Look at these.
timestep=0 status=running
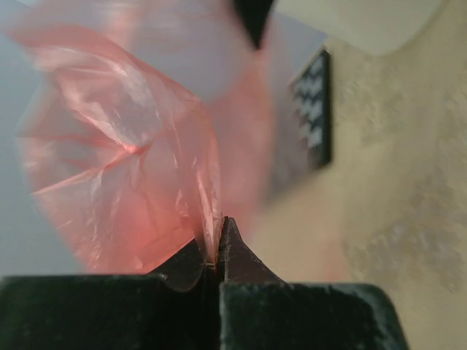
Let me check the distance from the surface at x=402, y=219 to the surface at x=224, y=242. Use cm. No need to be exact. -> 29
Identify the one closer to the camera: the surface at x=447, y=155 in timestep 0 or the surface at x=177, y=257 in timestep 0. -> surface at x=177, y=257 in timestep 0
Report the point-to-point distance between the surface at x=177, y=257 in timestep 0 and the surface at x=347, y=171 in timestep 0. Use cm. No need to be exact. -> 39
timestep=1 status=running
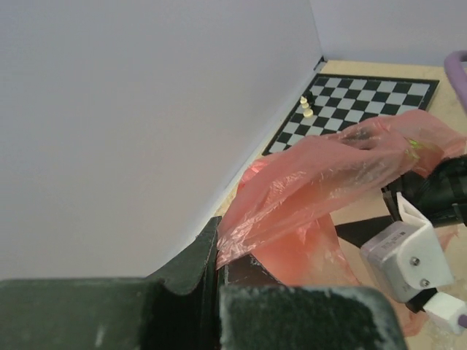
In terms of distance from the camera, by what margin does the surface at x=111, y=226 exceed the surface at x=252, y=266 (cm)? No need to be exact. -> 52
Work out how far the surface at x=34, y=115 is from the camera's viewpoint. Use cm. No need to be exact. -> 45
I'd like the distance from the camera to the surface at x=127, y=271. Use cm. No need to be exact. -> 67
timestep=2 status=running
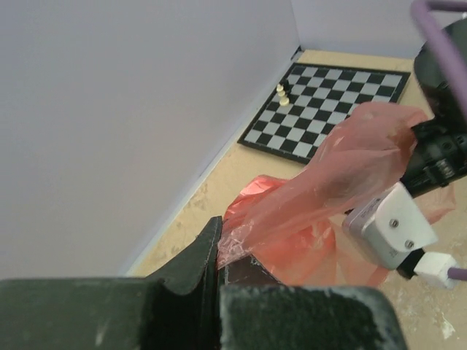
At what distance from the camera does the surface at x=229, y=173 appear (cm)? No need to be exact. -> 73
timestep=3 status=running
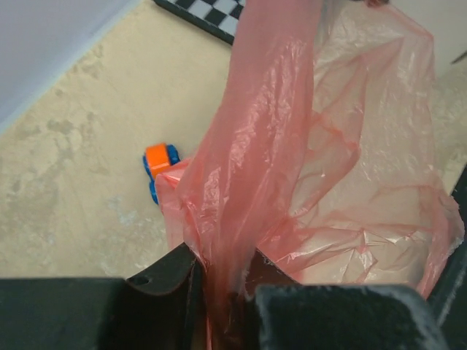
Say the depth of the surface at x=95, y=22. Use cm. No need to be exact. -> 57
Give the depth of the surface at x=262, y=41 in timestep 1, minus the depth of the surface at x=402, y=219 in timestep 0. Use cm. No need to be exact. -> 41
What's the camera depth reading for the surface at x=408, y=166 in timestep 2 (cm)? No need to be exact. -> 24
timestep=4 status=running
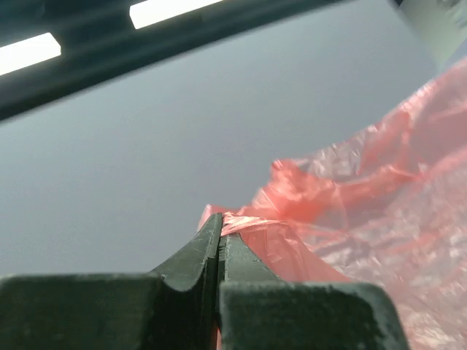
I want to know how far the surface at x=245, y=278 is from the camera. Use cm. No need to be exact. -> 8
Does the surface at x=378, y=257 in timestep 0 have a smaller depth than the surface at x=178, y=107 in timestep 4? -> yes
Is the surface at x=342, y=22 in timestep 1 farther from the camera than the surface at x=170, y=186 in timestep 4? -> yes
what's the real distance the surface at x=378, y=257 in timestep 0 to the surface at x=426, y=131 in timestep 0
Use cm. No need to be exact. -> 16
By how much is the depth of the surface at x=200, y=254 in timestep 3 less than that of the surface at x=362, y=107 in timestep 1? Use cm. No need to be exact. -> 60
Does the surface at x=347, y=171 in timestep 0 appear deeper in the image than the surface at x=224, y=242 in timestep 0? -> yes
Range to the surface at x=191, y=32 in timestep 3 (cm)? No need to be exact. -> 57
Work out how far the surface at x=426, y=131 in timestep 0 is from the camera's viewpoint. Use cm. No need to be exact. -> 33
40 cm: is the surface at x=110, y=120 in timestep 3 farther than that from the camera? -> yes
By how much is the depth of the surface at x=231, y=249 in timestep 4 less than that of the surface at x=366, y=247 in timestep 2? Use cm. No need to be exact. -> 10
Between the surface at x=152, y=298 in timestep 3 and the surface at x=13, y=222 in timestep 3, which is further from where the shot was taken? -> surface at x=13, y=222 in timestep 3
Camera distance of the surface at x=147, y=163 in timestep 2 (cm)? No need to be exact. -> 65
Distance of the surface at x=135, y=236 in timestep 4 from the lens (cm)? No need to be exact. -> 41
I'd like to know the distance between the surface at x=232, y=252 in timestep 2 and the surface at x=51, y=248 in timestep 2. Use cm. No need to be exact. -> 60
